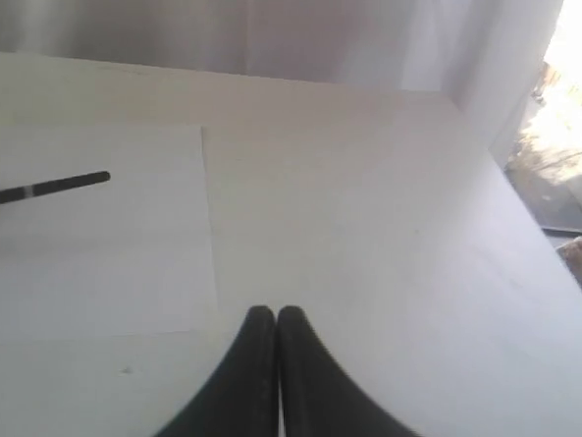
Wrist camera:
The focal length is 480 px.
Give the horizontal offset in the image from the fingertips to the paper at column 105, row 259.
left by 120 mm
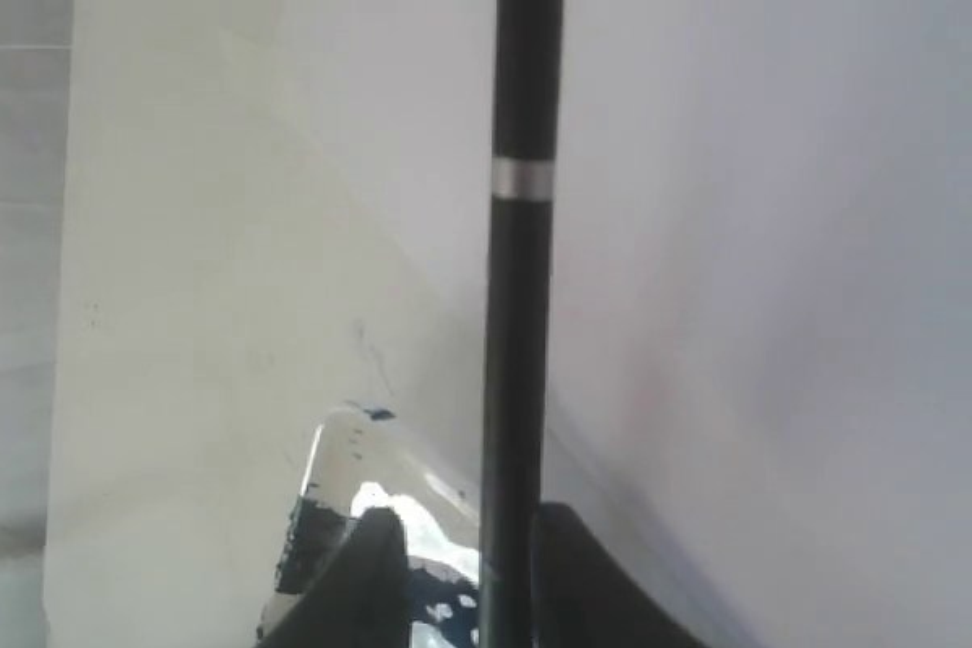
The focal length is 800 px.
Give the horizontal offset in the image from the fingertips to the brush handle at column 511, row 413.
right by 8 mm
